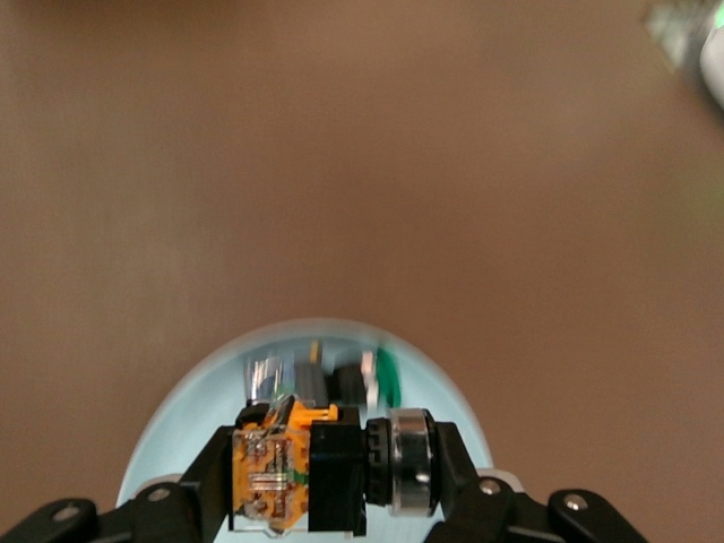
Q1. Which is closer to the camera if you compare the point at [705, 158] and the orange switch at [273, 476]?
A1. The orange switch at [273, 476]

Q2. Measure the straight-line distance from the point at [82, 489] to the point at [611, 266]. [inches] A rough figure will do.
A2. About 14 inches

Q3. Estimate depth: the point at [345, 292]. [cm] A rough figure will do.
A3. About 27 centimetres

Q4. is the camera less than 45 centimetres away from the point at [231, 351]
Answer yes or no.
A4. Yes

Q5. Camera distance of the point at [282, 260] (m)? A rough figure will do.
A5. About 0.27 metres

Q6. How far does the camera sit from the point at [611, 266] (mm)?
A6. About 320 millimetres

